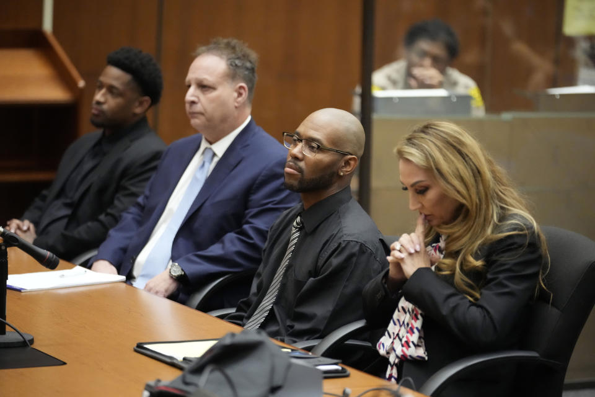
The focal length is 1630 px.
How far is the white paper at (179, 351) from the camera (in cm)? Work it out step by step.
Endpoints: (142, 345), (217, 341)
True span ~ 19.1 cm
Apparent span = sqrt((217 - 142)**2 + (345 - 341)**2) = 75 px
Depth = focal length * true span / apparent span = 1630 * 19.1 / 75 = 415.1 cm
